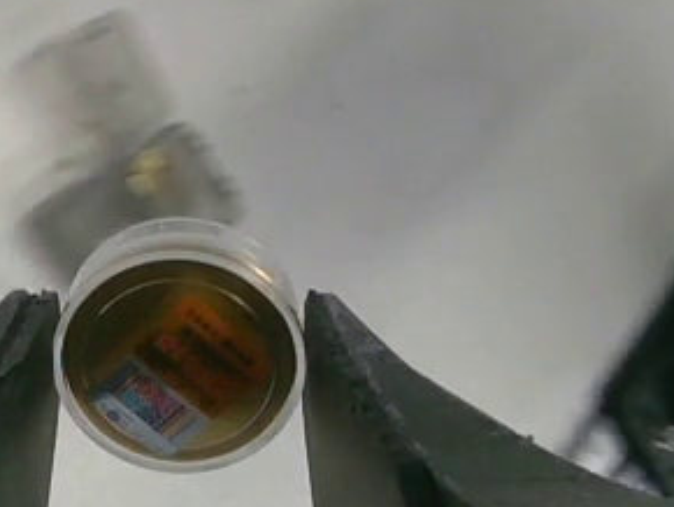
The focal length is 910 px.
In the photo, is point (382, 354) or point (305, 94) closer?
point (382, 354)

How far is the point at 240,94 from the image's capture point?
326 mm

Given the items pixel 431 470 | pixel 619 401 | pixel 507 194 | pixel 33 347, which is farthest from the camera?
pixel 619 401

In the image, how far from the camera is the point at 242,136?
0.33 metres

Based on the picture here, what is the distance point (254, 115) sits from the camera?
0.33 m

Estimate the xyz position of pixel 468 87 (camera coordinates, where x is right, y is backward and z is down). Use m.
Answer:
(0.054, -0.397, -0.071)

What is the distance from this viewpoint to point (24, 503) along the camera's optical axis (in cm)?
11.2

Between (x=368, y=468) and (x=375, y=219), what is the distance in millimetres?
271

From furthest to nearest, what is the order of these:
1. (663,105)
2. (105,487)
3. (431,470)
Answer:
1. (663,105)
2. (105,487)
3. (431,470)

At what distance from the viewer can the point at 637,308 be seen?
465 mm

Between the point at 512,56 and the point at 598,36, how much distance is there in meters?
0.06

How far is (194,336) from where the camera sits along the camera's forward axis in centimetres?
13.8

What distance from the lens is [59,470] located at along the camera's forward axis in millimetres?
283

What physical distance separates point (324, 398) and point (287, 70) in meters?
0.23

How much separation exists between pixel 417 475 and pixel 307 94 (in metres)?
0.28

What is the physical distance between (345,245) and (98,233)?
4.45 inches

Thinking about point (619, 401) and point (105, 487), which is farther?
point (619, 401)

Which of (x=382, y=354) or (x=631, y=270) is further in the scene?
(x=631, y=270)

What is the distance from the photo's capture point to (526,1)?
420 mm

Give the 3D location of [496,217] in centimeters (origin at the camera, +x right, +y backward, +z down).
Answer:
(6.6, -40.6, -1.6)

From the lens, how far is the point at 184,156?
0.945 ft

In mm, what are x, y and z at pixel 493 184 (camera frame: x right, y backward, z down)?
(66, -406, -30)

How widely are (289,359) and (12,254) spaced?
163mm
